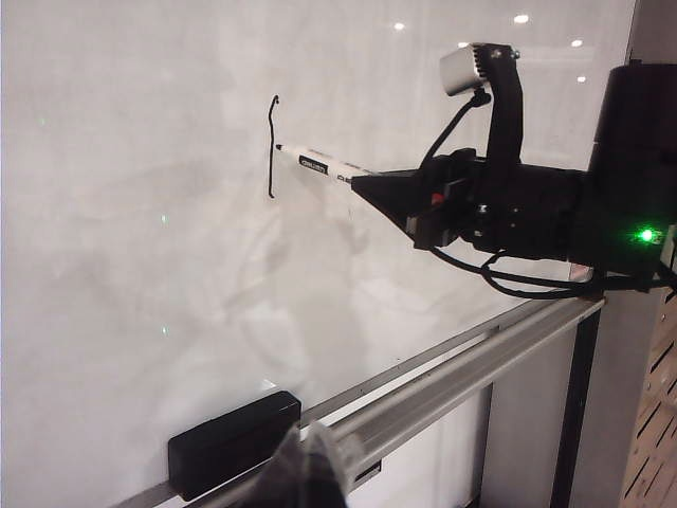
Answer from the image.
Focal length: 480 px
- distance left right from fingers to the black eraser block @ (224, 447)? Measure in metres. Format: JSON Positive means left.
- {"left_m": 0.100}
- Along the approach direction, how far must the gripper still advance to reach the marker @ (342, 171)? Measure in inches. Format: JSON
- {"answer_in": 11.5}
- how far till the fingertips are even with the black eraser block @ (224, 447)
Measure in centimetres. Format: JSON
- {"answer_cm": 22.1}
